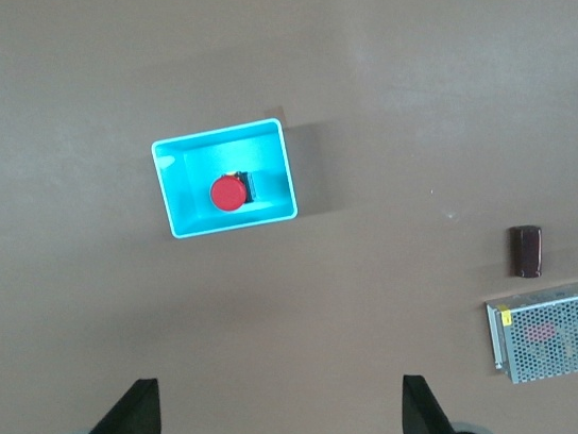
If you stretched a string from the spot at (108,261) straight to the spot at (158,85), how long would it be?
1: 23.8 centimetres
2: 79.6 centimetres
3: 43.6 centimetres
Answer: 1
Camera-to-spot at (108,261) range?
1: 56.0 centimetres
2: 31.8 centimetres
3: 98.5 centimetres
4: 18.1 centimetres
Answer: 1
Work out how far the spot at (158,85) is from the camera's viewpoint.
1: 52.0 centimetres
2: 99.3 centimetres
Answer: 1
